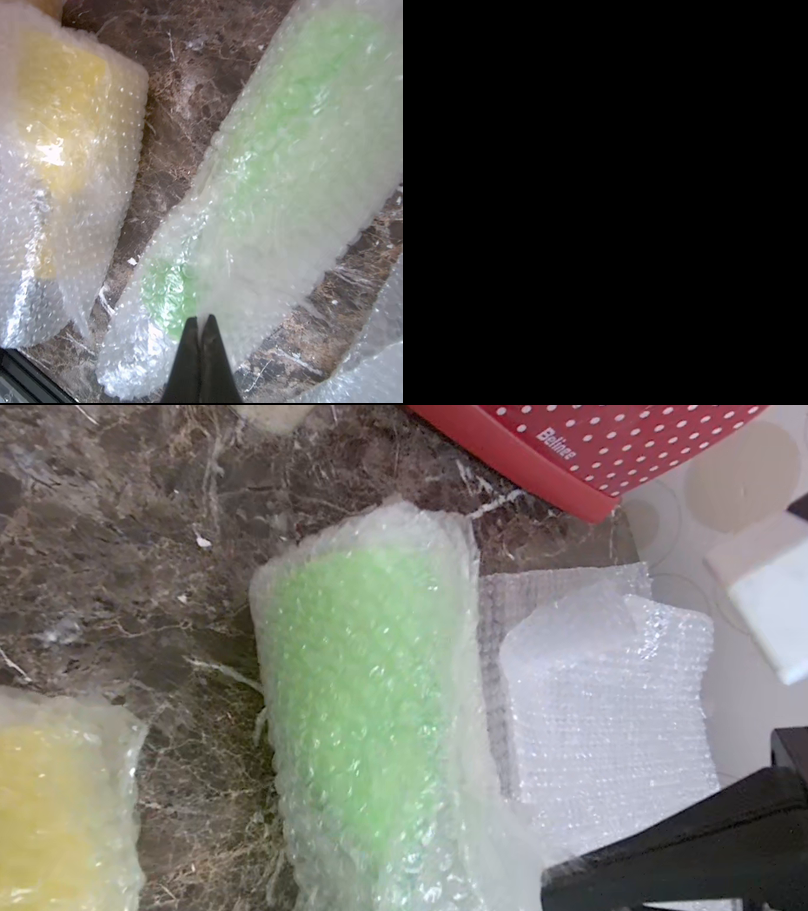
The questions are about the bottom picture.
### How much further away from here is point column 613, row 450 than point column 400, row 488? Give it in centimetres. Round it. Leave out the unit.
8

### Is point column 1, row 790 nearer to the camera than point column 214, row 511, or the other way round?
point column 1, row 790

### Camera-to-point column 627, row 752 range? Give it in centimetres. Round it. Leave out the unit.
54

